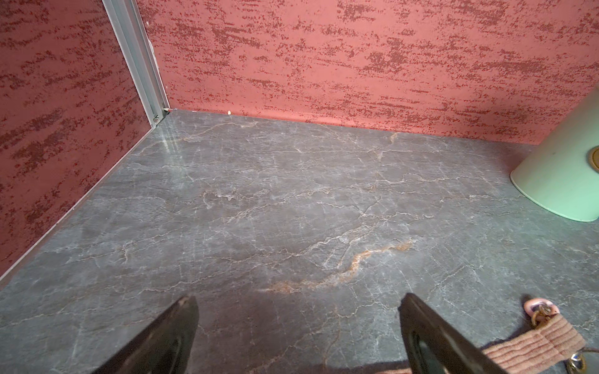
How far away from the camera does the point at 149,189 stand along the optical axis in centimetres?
25.9

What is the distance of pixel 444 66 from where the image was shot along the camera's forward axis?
37.5cm

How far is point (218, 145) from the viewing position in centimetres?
33.4

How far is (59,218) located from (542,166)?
660 millimetres

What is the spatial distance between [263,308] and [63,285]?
17.1cm

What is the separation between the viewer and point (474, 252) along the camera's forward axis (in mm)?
239

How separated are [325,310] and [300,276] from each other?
1.37 inches

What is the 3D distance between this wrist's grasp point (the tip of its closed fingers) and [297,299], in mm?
103

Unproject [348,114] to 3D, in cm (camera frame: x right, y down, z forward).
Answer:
(10.7, -13.8, 44.0)

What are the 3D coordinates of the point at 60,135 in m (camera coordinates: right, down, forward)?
(-0.299, -0.060, 0.266)

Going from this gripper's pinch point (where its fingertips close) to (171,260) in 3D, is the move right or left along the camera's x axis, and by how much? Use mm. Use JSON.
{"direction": "left", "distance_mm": 121}

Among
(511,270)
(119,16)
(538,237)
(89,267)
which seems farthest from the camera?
(119,16)

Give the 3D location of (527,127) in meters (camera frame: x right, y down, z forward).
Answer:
(0.485, -0.116, 0.443)

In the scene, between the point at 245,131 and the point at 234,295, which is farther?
the point at 245,131

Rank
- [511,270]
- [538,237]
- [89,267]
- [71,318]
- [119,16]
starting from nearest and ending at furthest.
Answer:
[71,318]
[89,267]
[511,270]
[538,237]
[119,16]

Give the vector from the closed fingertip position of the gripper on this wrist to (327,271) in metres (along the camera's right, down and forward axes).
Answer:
(0.029, 0.029, 0.113)

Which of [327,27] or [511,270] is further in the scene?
[327,27]

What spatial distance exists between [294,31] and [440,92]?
0.293 metres

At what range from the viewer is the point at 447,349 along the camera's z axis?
6.5 centimetres

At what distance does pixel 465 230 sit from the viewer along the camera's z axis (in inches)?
10.21

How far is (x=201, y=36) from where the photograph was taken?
357mm

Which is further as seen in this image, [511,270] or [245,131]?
[245,131]

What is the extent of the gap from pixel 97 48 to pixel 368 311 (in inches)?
18.50

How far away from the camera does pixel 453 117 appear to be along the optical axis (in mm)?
435

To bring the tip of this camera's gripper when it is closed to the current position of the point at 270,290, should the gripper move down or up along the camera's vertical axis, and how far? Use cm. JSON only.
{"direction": "down", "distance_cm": 3.9}

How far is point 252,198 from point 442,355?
0.737ft

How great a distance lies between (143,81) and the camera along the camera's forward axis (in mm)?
378
